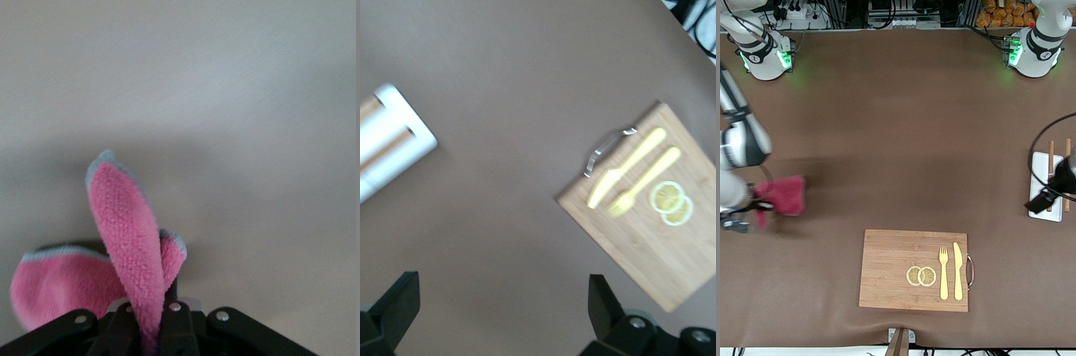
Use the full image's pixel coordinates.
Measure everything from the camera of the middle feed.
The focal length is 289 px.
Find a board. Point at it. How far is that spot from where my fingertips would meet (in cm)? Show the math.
Where the fingertips would meet: pixel (504, 289), depth ≈ 16.4 cm
Board: pixel (698, 252), depth ≈ 53.7 cm
Forward = object depth - fingertip depth = 53.7 - 16.4 = 37.3 cm
Right of the fingertips ≈ 34.2 cm
Down from the fingertips ≈ 7.2 cm
Straight-line distance = √(forward² + right² + down²) = √(37.3² + 34.2² + 7.2²) = 51.1 cm
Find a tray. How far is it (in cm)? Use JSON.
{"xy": [408, 130], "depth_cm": 34.7}
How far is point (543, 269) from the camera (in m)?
0.52
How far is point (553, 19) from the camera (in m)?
0.43
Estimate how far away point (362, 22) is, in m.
0.40
